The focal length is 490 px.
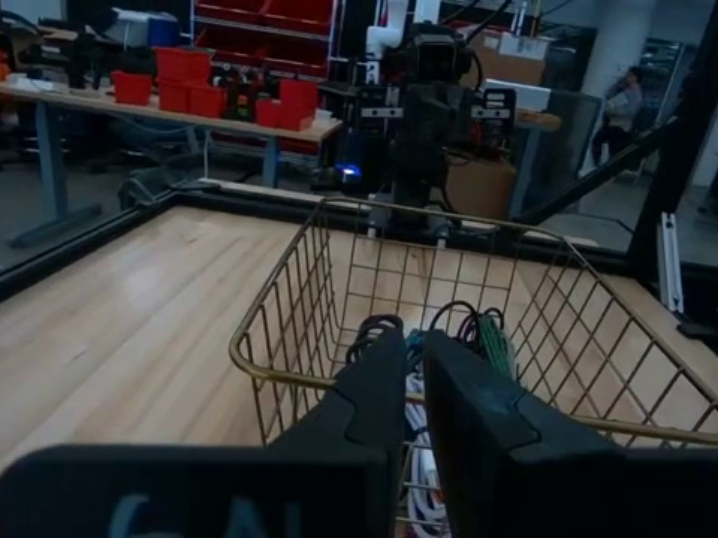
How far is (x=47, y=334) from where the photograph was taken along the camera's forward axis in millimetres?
411

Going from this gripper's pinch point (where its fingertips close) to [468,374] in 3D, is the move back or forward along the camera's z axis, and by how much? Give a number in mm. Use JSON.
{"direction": "back", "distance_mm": 28}

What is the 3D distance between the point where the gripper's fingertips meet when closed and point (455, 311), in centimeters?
45.0

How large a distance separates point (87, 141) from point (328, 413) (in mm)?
4795

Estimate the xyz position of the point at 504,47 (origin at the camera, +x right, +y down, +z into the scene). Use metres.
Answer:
(0.773, -1.175, 2.534)

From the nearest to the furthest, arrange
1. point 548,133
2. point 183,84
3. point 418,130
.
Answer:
point 418,130 < point 183,84 < point 548,133

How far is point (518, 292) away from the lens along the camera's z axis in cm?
62.8

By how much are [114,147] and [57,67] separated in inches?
63.63

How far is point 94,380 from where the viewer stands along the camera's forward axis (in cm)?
36.6

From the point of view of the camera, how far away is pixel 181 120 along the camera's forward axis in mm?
2305

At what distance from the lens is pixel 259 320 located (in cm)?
47.5

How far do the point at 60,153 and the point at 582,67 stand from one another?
445.2cm

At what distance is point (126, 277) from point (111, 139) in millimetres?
4353

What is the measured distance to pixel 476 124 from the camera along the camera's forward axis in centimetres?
57.5

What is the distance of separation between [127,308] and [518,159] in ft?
7.810

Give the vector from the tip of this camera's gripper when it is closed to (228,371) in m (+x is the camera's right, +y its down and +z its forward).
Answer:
(-0.120, 0.063, 0.286)

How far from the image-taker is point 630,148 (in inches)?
27.38

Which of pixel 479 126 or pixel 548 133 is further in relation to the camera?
pixel 548 133

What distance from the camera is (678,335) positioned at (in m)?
0.571

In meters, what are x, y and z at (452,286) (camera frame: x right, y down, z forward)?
(0.120, 0.022, 0.615)

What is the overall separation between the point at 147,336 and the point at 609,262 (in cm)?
67.2

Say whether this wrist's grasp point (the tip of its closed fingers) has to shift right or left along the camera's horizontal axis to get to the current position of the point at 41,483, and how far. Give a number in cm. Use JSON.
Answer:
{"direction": "left", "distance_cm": 3.7}

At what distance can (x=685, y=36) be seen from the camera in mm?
4456

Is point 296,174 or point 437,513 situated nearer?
point 437,513

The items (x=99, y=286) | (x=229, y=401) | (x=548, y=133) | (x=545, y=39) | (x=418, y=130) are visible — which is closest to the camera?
(x=229, y=401)

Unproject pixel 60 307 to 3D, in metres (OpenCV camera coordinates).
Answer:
(-0.275, 0.035, 0.454)

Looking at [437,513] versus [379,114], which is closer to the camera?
[437,513]
